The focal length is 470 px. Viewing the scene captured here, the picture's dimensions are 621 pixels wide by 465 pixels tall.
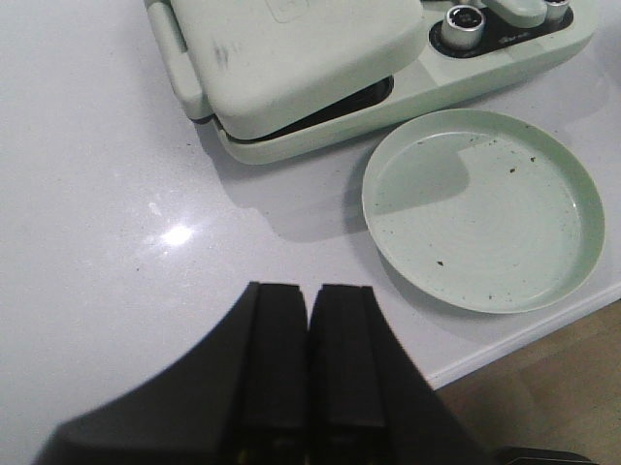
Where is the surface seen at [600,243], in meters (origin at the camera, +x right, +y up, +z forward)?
(0.213, -0.024, 0.354)

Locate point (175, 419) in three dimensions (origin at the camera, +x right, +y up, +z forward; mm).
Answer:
(-19, -29, 66)

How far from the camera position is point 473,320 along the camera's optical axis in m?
0.350

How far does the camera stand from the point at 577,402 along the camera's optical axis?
1.062 m

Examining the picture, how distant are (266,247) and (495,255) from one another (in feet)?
0.585

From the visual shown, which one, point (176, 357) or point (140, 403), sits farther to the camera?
point (176, 357)

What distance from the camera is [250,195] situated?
0.405 m

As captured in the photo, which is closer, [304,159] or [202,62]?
[202,62]

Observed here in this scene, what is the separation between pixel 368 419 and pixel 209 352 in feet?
0.097

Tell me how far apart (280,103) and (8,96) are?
30.8cm

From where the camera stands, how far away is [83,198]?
405 mm

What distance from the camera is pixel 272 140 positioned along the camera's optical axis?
359 mm

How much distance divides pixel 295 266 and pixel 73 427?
12.24 inches

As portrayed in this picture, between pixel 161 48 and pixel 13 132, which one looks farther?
pixel 13 132

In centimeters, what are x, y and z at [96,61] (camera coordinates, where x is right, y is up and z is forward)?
(-21.9, 15.2, 48.8)

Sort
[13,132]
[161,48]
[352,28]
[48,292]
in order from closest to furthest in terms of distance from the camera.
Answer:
[352,28] < [48,292] < [161,48] < [13,132]

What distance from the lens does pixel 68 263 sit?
37.5cm

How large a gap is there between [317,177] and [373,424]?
1.141ft

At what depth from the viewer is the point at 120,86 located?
471 millimetres

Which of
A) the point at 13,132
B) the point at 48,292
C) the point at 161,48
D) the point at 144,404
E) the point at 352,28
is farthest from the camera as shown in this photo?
the point at 13,132

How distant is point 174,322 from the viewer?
351 mm

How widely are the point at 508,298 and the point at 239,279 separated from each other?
0.661 feet

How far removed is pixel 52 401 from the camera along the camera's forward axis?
32.5 cm
